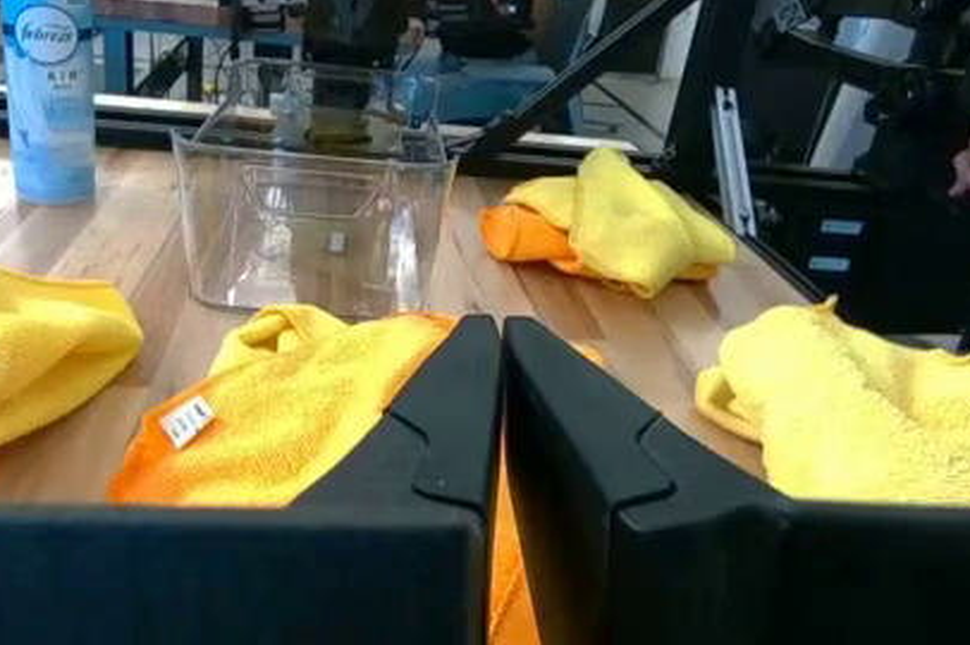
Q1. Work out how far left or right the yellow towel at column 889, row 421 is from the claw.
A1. right by 17.9 cm

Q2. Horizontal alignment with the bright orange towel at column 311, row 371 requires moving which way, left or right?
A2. left

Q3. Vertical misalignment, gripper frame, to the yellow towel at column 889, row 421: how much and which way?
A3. down by 13.2 cm

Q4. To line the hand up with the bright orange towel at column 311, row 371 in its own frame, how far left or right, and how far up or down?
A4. left by 6.8 cm, then down by 13.1 cm

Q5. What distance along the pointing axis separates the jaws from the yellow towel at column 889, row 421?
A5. 17.7 cm

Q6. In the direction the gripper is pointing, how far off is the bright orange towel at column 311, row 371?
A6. 21.5 cm

